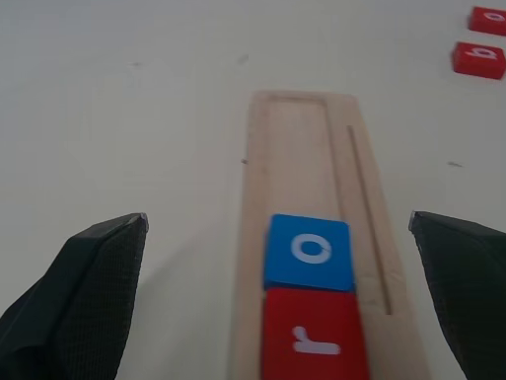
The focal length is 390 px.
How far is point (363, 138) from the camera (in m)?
0.192
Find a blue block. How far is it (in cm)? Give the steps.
Location: (309, 250)
Opposite edges: (266, 251), (351, 253)
Size in the image = sqrt((351 - 266)^2 + (253 - 251)^2) = 85 px
True size ≈ 2.8 cm
Depth = focal length * true size / size in the image = 390 * 2.8 / 85 = 12.8 cm
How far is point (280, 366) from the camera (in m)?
0.104
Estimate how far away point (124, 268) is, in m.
0.085
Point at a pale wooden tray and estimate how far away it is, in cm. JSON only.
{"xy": [311, 164], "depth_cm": 17.7}
